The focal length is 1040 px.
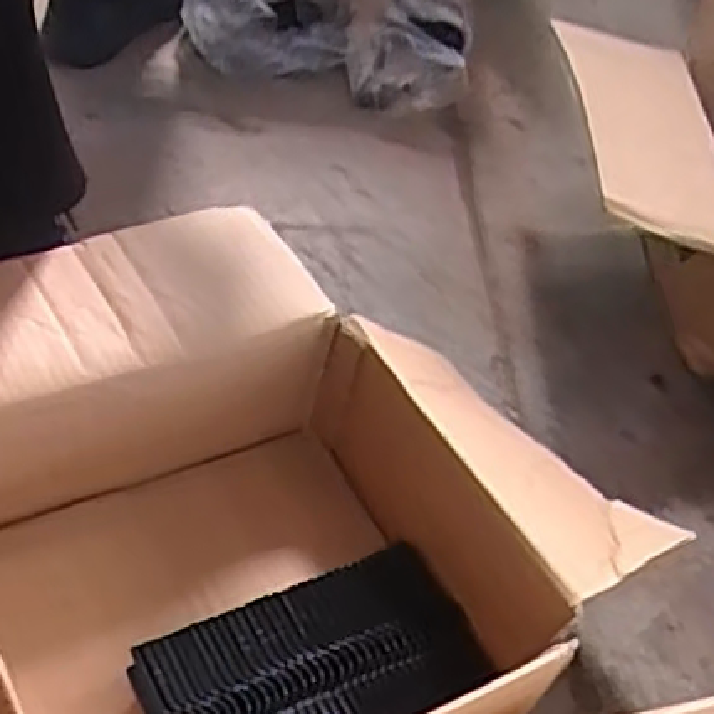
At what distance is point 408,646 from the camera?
695mm

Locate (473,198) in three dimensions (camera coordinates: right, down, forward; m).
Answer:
(0.115, -0.159, 1.098)

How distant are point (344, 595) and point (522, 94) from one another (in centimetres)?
73.2

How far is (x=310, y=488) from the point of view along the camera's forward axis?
2.616 ft

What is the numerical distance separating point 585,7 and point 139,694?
1.10 m

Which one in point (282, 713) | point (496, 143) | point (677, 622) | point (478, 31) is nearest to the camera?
point (282, 713)

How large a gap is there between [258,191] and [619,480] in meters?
0.42

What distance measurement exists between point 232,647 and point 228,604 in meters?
0.05

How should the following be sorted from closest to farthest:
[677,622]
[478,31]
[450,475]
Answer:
[450,475]
[677,622]
[478,31]

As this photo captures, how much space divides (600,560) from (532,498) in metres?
0.06

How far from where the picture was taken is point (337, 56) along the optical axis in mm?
1185

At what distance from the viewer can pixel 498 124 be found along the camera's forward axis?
3.893ft

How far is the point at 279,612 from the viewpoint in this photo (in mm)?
693

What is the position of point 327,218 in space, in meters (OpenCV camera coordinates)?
(-0.031, -0.132, 1.027)

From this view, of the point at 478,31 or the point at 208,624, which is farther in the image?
the point at 478,31

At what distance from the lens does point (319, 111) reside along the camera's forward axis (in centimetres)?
114.4

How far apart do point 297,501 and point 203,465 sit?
7.9cm

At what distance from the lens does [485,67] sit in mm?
1248

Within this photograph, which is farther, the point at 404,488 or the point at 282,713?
the point at 404,488

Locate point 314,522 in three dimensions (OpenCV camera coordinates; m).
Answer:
(-0.033, 0.125, 0.777)

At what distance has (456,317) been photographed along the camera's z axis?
0.97 m

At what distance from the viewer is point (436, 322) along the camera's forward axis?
0.97 metres

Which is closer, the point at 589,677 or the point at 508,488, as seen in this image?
the point at 508,488
